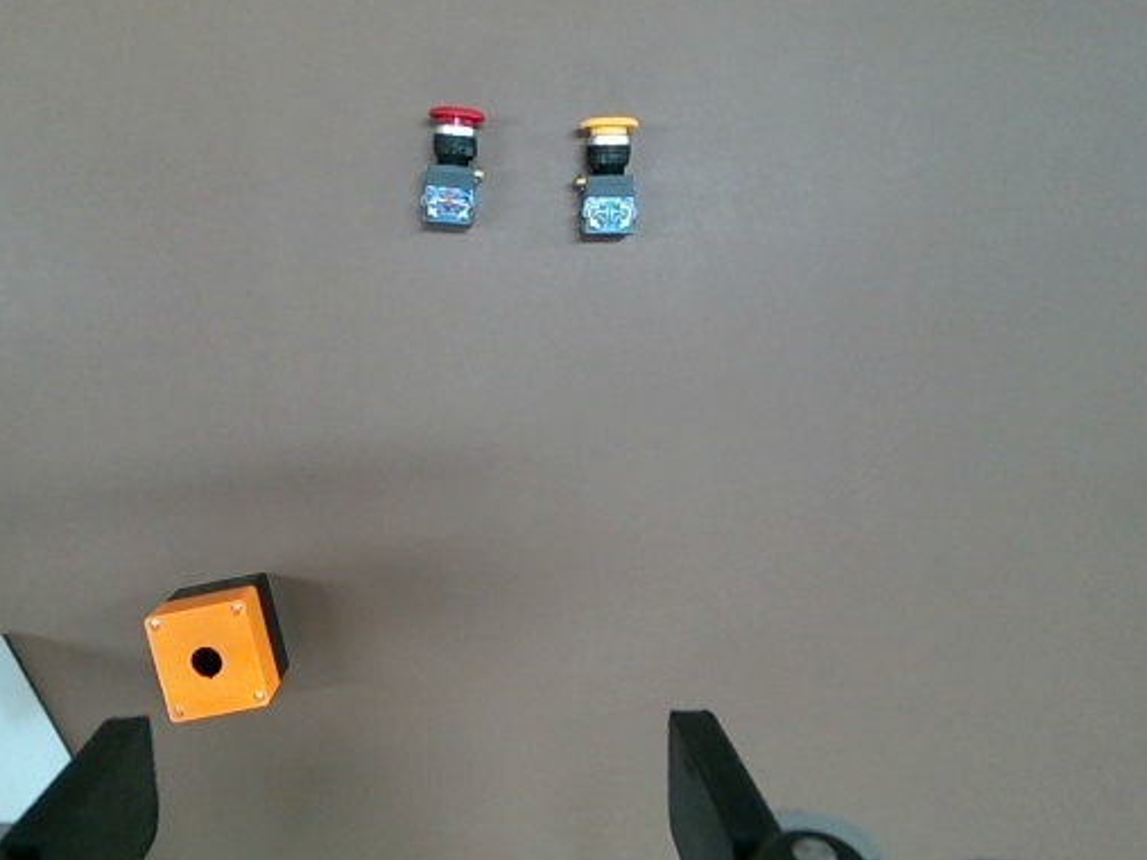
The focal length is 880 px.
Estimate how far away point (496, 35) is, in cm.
59.8
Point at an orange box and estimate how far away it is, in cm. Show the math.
Pixel: (216, 634)
Edge pixels: (154, 664), (281, 634)
Span in pixels = √((281 − 154)² + (664 − 634)²) = 130 px
Physical span ≈ 8.9 cm
Distance = focal length × physical span / span in pixels = 880 × 8.9 / 130 = 60.2 cm
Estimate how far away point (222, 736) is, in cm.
67.2
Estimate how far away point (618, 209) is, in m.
0.584
